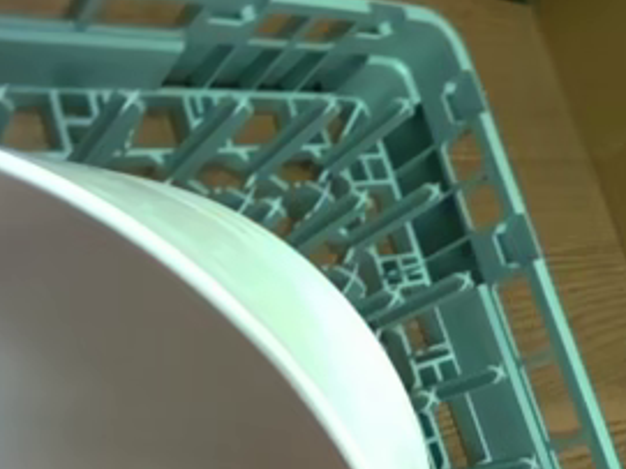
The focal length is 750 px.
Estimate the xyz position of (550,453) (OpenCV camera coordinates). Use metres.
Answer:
(0.139, 0.128, 0.416)

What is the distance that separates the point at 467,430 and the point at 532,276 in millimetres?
110

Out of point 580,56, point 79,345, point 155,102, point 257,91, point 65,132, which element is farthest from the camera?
point 580,56

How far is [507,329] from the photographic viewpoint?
0.436 m

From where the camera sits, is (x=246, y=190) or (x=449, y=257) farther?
(x=449, y=257)

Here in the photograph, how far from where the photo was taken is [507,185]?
0.427 m

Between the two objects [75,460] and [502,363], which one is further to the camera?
[502,363]

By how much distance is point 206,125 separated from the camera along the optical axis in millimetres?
370

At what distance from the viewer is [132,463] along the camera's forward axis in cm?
14.3

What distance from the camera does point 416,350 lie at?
45.8 centimetres

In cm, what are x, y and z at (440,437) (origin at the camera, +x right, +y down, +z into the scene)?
(7.7, 12.2, 43.8)

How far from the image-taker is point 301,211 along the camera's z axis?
44.9 centimetres

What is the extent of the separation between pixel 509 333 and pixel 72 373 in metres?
0.338

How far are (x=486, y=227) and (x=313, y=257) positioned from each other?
0.342 ft

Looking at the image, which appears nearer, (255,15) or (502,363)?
(255,15)

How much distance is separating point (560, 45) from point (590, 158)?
0.355 ft

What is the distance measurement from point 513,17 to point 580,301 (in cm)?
27.4

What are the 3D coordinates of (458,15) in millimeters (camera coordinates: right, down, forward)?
(125, -185, 639)

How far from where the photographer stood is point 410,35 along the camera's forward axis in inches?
17.77

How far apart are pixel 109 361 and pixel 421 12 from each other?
1.168 feet

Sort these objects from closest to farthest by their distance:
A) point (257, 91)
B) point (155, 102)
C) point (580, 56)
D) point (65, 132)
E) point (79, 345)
point (79, 345) → point (65, 132) → point (155, 102) → point (257, 91) → point (580, 56)

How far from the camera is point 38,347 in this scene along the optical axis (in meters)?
0.138

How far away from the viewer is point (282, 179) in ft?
1.503
